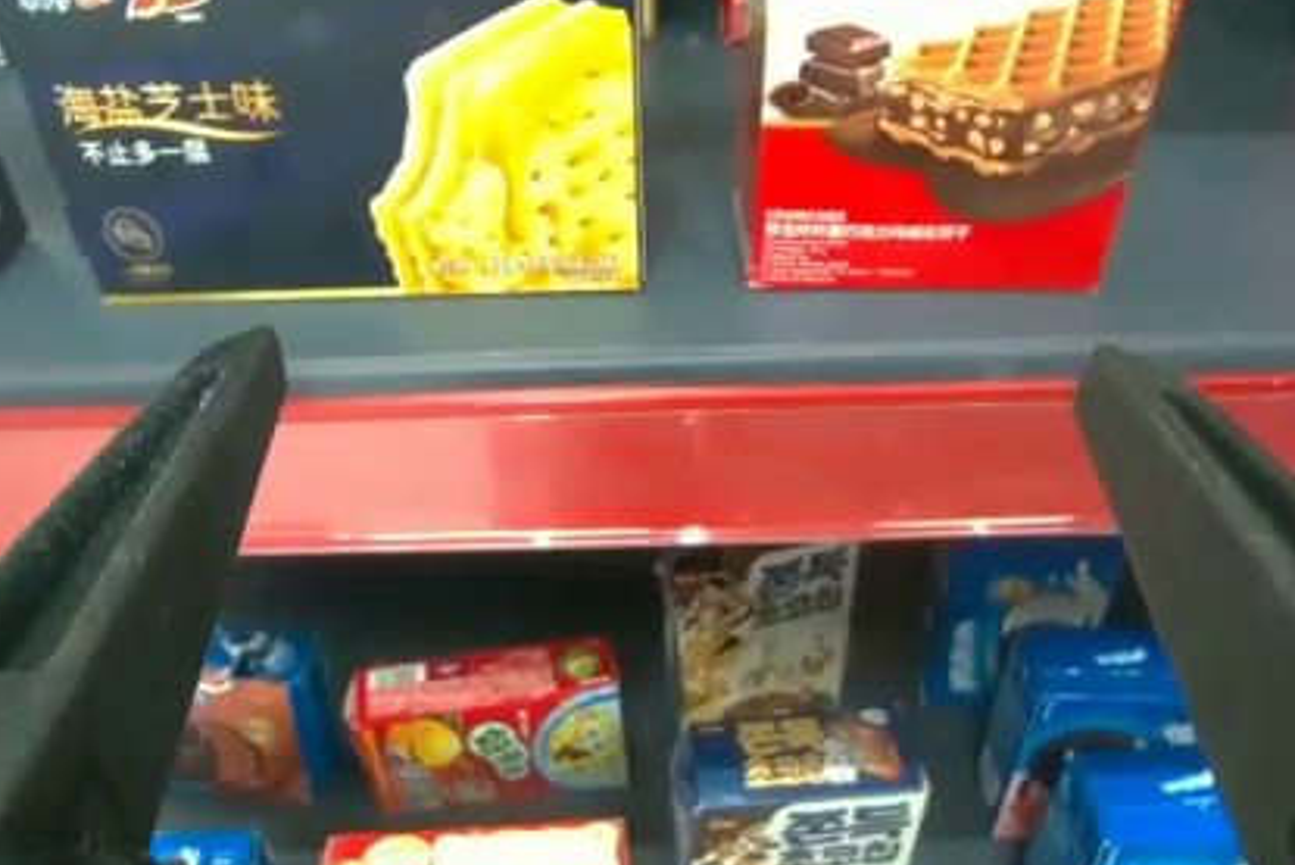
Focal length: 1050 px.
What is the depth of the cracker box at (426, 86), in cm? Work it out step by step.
Actual size ~ 15.8 cm
Opposite edges: (38, 112), (642, 73)
Apparent size = sqrt((642 - 38)**2 + (112 - 73)**2) = 605 px
Distance from the camera = focal length * actual size / apparent size = 1050 * 15.8 / 605 = 27.4 cm
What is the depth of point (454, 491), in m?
0.272
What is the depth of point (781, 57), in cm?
25.6
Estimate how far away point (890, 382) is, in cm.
27.6
